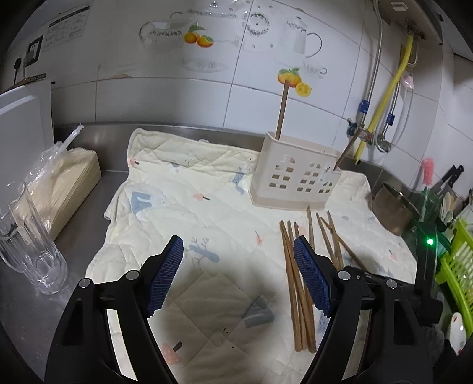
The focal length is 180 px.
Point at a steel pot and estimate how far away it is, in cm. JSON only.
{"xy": [393, 209], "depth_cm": 37.1}
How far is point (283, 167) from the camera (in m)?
0.331
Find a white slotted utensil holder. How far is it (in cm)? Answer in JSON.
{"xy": [294, 174], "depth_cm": 34.0}
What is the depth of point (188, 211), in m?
0.313
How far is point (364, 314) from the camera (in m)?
0.183
